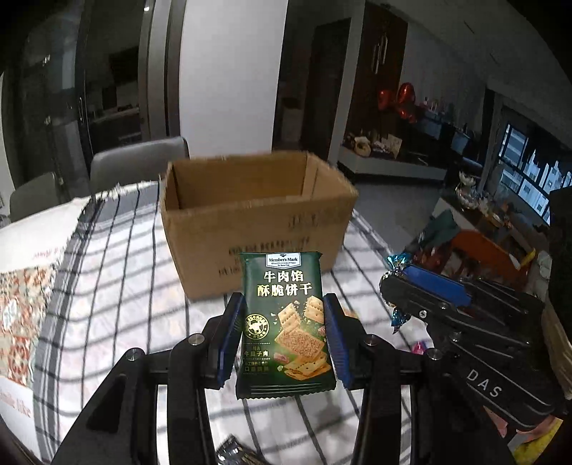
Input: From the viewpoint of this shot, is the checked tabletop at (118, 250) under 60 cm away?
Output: yes
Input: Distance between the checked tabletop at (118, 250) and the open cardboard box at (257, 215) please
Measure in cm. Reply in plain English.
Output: Straight-line distance, the checked tabletop at (118, 250) to the open cardboard box at (257, 215): 32.1 cm.
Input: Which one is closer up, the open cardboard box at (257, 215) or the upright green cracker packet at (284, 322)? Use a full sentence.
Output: For the open cardboard box at (257, 215) versus the upright green cracker packet at (284, 322), closer to the camera is the upright green cracker packet.
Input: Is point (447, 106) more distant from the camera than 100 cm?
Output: yes
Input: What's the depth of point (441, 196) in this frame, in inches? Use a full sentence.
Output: Seen from the camera, point (441, 196) lies at a depth of 63.0 in.
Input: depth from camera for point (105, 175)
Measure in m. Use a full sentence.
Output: In this image, the depth of point (105, 175) is roughly 0.510 m.
